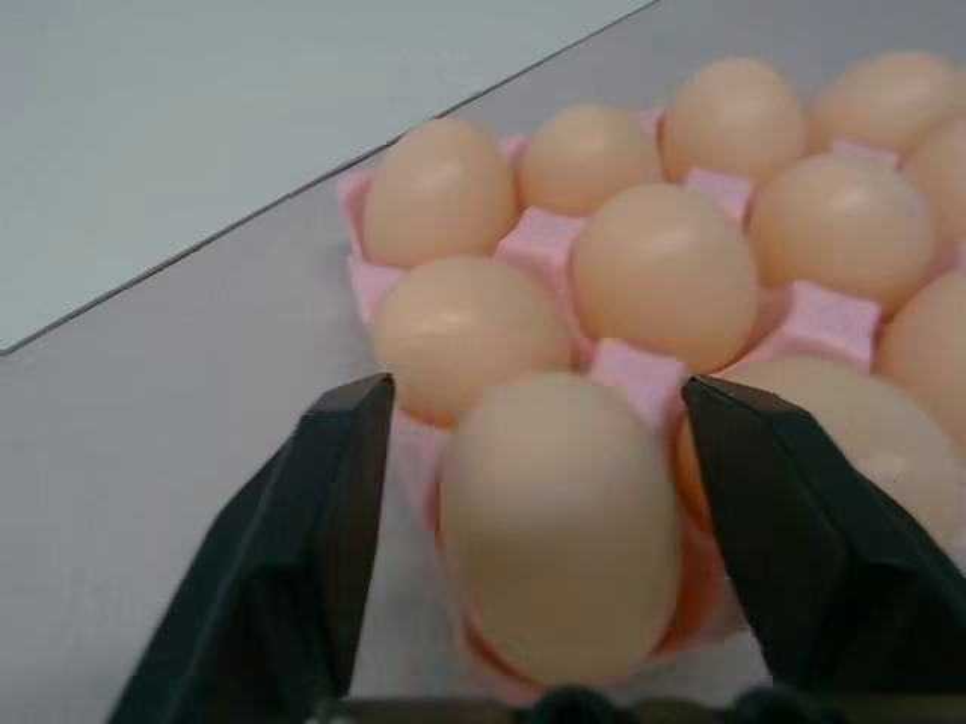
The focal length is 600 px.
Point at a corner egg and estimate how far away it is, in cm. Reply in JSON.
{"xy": [559, 521], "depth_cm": 8.1}
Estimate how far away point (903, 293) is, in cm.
12.5
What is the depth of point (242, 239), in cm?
18.5
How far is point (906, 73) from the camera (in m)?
0.165
